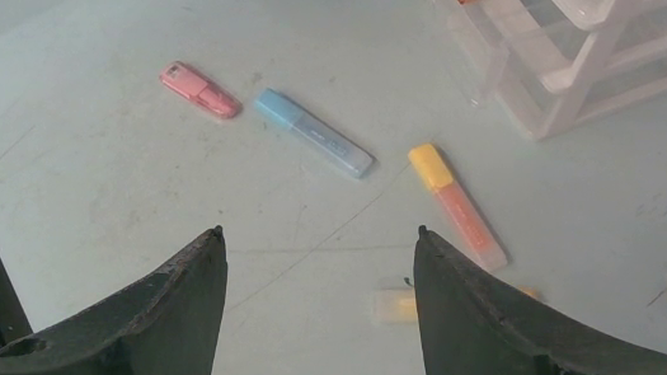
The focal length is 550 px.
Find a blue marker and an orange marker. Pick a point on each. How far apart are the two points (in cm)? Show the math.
Blue marker: pixel (273, 103), depth: about 48.0 cm
Orange marker: pixel (426, 160), depth: about 44.2 cm
Difference in the image plane: about 13.6 cm
Depth difference = 48.0 - 44.2 = 3.8 cm
Distance = sqrt(difference in the image plane^2 + depth difference^2) = sqrt(13.6^2 + 3.8^2) = 14.1 cm
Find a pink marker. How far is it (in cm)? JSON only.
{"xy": [179, 78], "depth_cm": 50.5}
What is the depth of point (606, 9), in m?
0.335
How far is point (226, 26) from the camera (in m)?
0.550
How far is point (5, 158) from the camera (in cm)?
49.2
